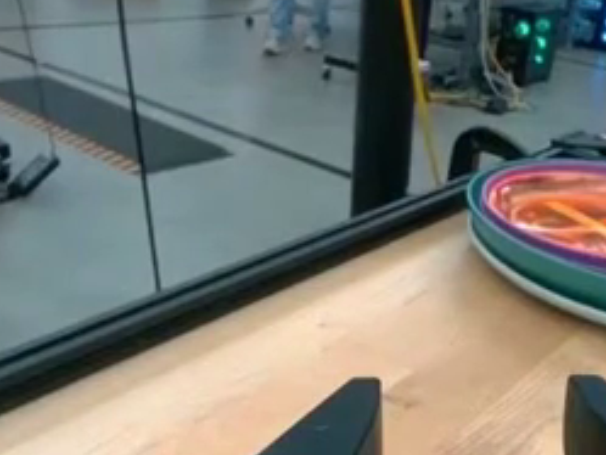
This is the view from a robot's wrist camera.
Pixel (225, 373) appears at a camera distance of 41.7 cm.
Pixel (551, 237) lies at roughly 51.3 cm from the camera.
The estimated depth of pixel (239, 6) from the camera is 667.1 cm.
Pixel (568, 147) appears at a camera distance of 79.3 cm.
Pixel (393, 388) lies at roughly 41.1 cm from the camera.
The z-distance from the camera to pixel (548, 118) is 428.3 cm.
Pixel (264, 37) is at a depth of 585.1 cm.
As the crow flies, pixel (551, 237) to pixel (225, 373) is 23.8 cm.
